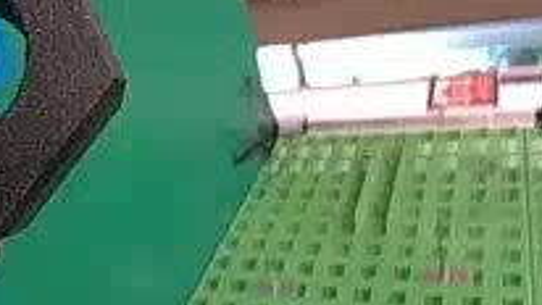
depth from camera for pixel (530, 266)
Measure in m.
Somewhere near 0.814 m.

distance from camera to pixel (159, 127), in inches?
Maybe 32.8 in.

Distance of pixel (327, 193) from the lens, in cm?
I'd say 107.0 cm.

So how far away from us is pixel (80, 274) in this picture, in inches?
It's about 26.0 in away.

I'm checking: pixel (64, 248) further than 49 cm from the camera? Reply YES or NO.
YES

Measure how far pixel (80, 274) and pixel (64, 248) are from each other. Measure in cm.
roughly 4.4 cm

